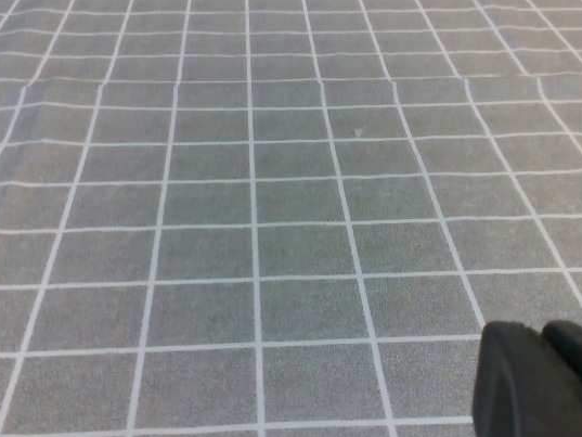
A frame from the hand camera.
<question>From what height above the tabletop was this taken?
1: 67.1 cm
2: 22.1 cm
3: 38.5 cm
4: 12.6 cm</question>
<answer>2</answer>
